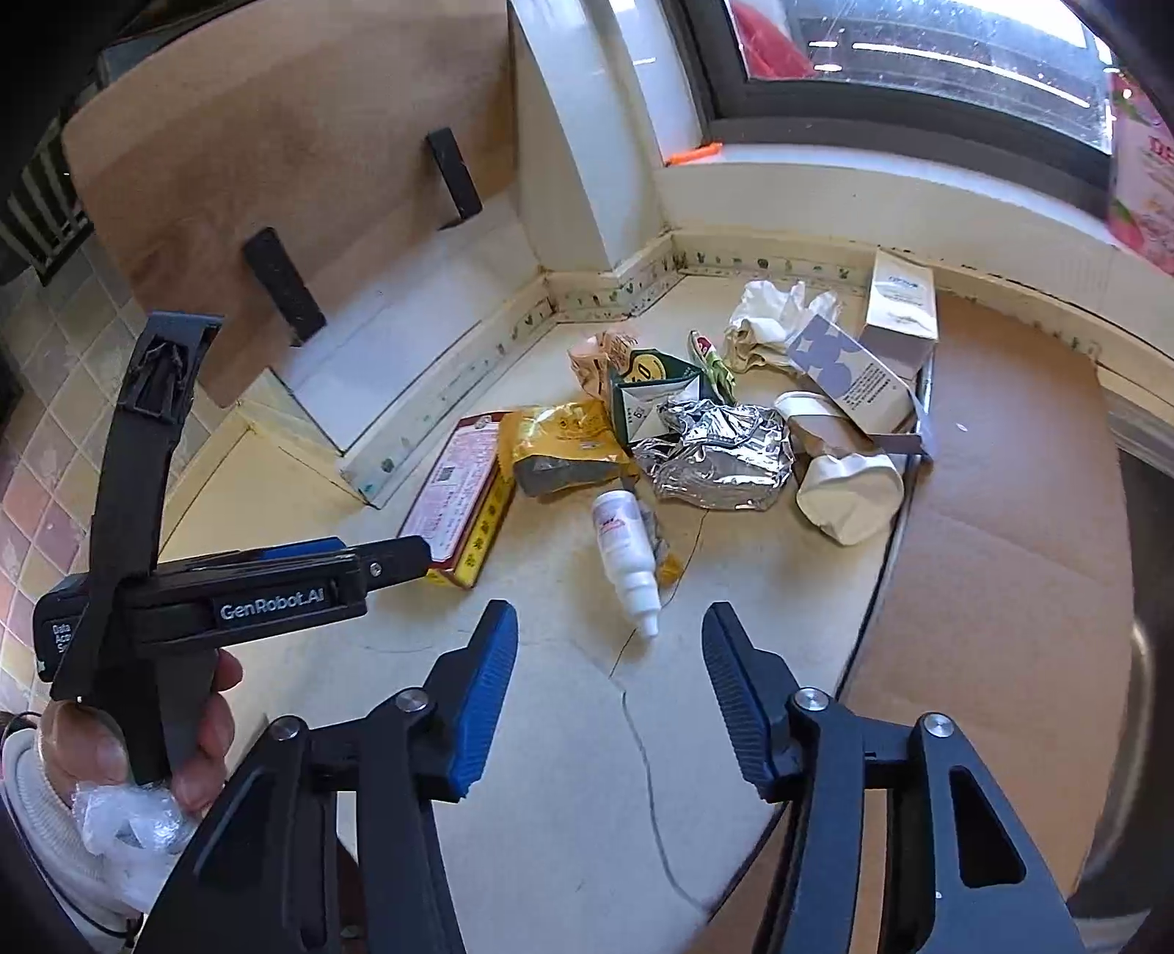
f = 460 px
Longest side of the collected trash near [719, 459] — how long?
Looks like 7.9 cm.

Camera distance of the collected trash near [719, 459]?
About 20.4 cm.

